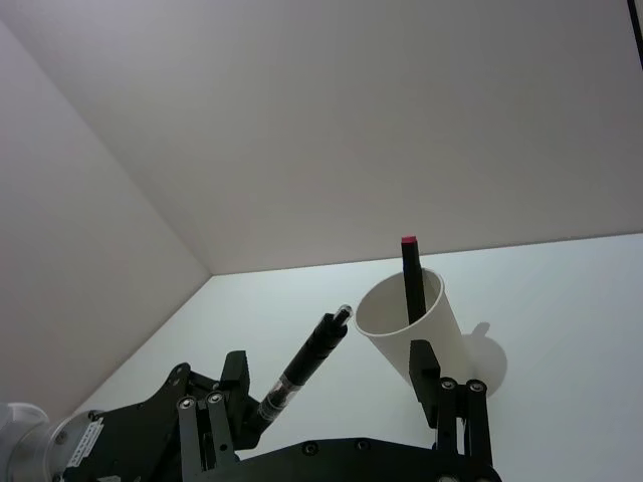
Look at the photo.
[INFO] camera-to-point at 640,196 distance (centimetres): 40
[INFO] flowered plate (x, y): no flowered plate in view
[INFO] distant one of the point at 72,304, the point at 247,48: point at 72,304
